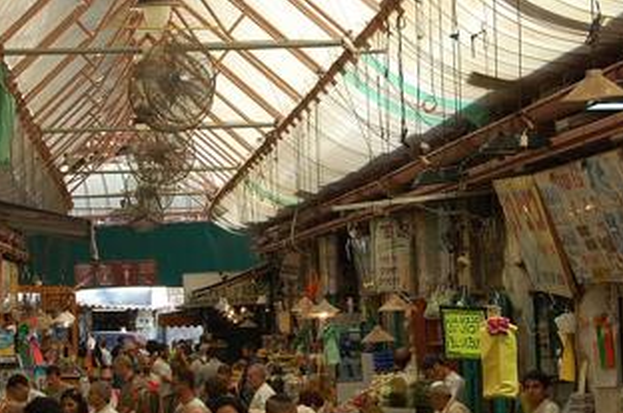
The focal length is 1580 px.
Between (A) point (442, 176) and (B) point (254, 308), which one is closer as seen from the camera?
(A) point (442, 176)

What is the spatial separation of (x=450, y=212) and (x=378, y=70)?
1.77m

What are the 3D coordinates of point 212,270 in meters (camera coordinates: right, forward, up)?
(-2.64, 42.16, -1.70)

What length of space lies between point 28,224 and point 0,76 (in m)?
2.31

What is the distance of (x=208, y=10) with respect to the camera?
76.3 feet

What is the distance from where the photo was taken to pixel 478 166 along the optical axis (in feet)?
47.7

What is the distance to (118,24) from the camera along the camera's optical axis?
2432 cm

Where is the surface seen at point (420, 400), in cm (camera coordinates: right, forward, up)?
(108, 1588, -193)

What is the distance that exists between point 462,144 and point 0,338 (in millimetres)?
11470

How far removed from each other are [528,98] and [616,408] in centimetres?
315

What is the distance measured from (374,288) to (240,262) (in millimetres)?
19633

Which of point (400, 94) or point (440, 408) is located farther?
point (400, 94)

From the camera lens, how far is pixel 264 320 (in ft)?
139

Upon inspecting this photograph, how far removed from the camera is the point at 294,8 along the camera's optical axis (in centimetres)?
2028

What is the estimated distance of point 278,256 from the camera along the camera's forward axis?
37330 mm

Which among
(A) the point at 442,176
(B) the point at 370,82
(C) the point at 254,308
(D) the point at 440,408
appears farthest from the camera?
(C) the point at 254,308

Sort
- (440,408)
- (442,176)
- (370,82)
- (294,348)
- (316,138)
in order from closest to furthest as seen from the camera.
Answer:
1. (440,408)
2. (442,176)
3. (370,82)
4. (316,138)
5. (294,348)

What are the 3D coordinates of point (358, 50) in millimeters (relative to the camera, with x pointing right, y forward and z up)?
(515, 17400, 1712)

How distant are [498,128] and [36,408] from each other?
655cm

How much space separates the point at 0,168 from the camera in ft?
69.6

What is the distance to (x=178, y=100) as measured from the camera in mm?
13380

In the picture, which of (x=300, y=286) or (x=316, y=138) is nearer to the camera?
(x=316, y=138)

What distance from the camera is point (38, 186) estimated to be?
28508 millimetres
